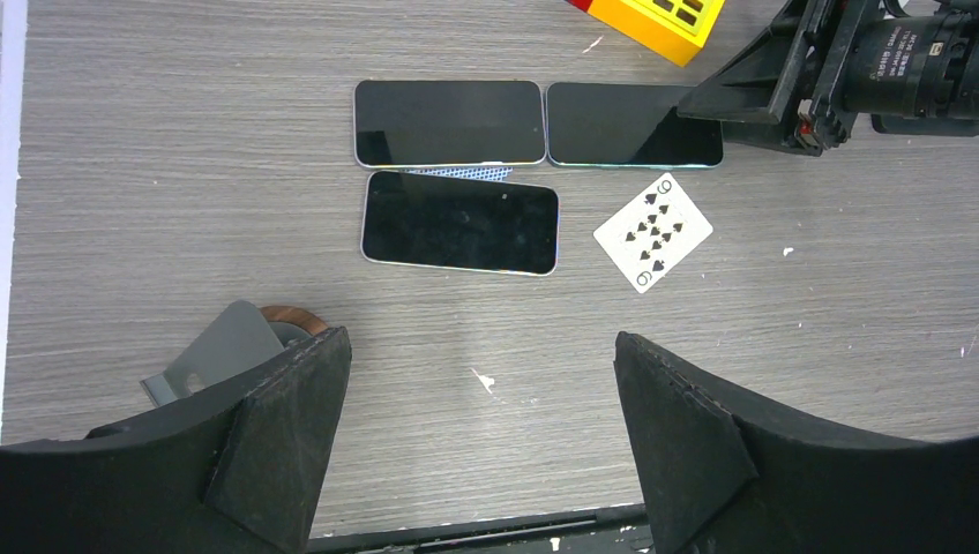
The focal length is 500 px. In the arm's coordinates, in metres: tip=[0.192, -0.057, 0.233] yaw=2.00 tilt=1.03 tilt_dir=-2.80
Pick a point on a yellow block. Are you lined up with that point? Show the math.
Yellow block: at (667, 23)
Going straight down, the gripper lands at: (439, 349)
Error right in the picture ~ 0.178 m
Error up in the picture ~ 0.259 m
Picture right, in the arm's axes = (cos(yaw), sin(yaw)) = (cos(2.00), sin(2.00)) = (-0.416, 0.909)
Picture up, in the arm's axes = (-sin(yaw), cos(yaw)) = (-0.909, -0.416)
Move = error right * picture right + error up * picture up = 0.178 * (-0.416, 0.909) + 0.259 * (-0.909, -0.416) = (-0.309, 0.054) m
Goal = tip + move = (0.192, -0.057) + (-0.309, 0.054) = (-0.117, -0.003) m
Distance to move = sqrt((-0.309)**2 + 0.054**2) = 0.314 m
Lined up (within 0.02 m)? 0.314 >= 0.02, so no
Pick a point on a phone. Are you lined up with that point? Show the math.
Phone: at (443, 222)
Going straight down, the gripper lands at: (439, 349)
Error right in the picture ~ 0.002 m
Error up in the picture ~ 0.096 m
Picture right, in the arm's axes = (cos(yaw), sin(yaw)) = (cos(2.00), sin(2.00)) = (-0.416, 0.909)
Picture up, in the arm's axes = (-sin(yaw), cos(yaw)) = (-0.909, -0.416)
Move = error right * picture right + error up * picture up = 0.002 * (-0.416, 0.909) + 0.096 * (-0.909, -0.416) = (-0.088, -0.038) m
Goal = tip + move = (0.192, -0.057) + (-0.088, -0.038) = (0.104, -0.095) m
Distance to move = sqrt((-0.088)**2 + (-0.038)**2) = 0.096 m
Lined up (within 0.02 m)? 0.096 >= 0.02, so no
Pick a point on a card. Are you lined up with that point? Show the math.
Card: at (657, 227)
Going straight down, the gripper lands at: (439, 349)
Error right in the picture ~ 0.176 m
Error up in the picture ~ 0.099 m
Picture right, in the arm's axes = (cos(yaw), sin(yaw)) = (cos(2.00), sin(2.00)) = (-0.416, 0.909)
Picture up, in the arm's axes = (-sin(yaw), cos(yaw)) = (-0.909, -0.416)
Move = error right * picture right + error up * picture up = 0.176 * (-0.416, 0.909) + 0.099 * (-0.909, -0.416) = (-0.163, 0.119) m
Goal = tip + move = (0.192, -0.057) + (-0.163, 0.119) = (0.029, 0.062) m
Distance to move = sqrt((-0.163)**2 + 0.119**2) = 0.202 m
Lined up (within 0.02 m)? 0.202 >= 0.02, so no
